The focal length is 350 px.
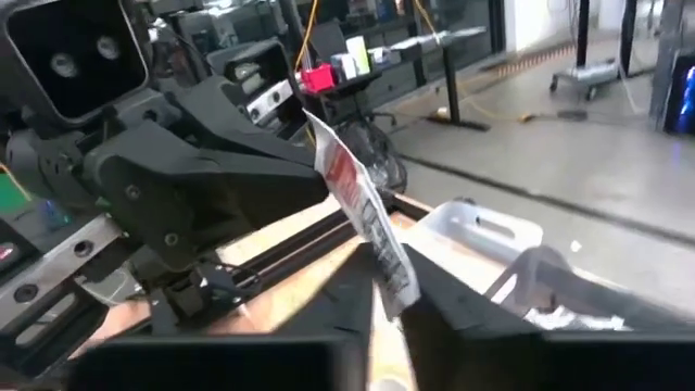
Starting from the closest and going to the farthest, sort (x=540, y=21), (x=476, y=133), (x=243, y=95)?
1. (x=243, y=95)
2. (x=476, y=133)
3. (x=540, y=21)

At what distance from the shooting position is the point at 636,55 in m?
3.23

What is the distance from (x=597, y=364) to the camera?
0.04m

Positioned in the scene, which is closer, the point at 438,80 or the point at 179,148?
the point at 179,148

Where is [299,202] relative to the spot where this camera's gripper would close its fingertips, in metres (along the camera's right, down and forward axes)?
(-0.030, -0.016, 0.015)

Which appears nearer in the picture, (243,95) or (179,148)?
(179,148)

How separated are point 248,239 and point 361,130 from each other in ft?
6.54

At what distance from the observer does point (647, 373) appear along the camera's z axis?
0.04 meters

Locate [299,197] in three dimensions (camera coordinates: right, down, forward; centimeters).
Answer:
(-1.9, 0.0, 12.3)

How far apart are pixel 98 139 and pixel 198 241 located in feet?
0.22

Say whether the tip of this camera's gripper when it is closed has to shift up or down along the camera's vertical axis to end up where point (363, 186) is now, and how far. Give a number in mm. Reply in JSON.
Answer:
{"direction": "up", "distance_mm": 21}

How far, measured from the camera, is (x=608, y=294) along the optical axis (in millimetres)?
339

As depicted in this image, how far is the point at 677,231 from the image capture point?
158.7 centimetres

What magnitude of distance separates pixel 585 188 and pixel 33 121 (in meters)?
2.42

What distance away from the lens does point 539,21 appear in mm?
4816

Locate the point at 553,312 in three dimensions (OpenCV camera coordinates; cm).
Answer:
(22.1, 12.9, 38.6)

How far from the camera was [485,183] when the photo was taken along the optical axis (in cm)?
237.8

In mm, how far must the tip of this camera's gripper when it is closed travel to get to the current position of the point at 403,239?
350

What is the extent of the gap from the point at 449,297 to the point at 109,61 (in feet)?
0.55

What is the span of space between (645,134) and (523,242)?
273.7 cm

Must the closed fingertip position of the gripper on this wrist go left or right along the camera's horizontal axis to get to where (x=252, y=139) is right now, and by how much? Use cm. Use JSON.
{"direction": "left", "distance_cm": 5.3}

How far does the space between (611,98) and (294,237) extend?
3.49 metres

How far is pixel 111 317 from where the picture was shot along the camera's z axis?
22.90 inches

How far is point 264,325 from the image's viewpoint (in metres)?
0.49

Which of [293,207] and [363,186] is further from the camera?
[293,207]

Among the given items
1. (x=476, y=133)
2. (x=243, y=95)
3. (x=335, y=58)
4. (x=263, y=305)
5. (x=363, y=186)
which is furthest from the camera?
(x=476, y=133)

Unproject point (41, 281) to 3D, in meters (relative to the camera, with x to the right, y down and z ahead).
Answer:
(-0.111, 0.030, 0.123)
